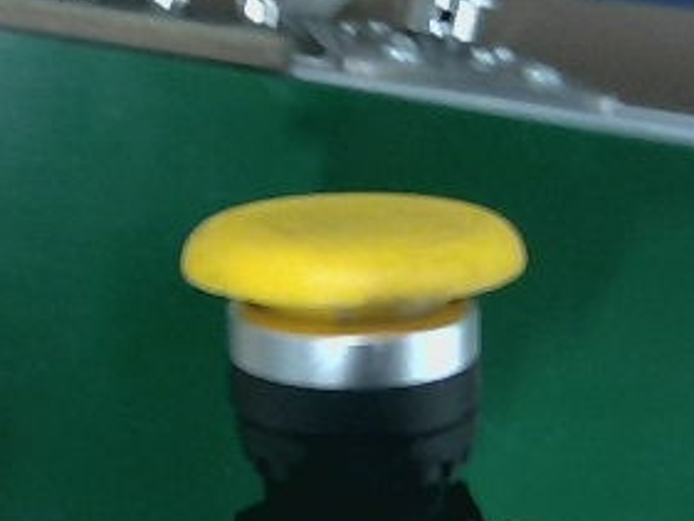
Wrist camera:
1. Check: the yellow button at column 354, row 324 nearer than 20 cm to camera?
yes
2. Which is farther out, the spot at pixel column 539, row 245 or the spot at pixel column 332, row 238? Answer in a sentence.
Of the pair the spot at pixel column 539, row 245 and the spot at pixel column 332, row 238, the one farther out is the spot at pixel column 539, row 245.
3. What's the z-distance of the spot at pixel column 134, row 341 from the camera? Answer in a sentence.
The camera sees the spot at pixel column 134, row 341 at a depth of 18.9 cm.
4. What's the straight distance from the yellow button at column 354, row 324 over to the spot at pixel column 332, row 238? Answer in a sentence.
Taking depth into account, the yellow button at column 354, row 324 and the spot at pixel column 332, row 238 are 1.1 cm apart.
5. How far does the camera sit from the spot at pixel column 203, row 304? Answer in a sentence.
The estimated depth of the spot at pixel column 203, row 304 from the camera is 18.9 cm.
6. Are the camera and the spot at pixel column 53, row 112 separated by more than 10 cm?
yes
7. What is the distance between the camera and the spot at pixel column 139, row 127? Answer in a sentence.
Along the camera's viewing axis, the spot at pixel column 139, row 127 is 17.7 cm out.
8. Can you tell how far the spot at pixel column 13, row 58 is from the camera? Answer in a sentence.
The camera is separated from the spot at pixel column 13, row 58 by 17.1 cm.
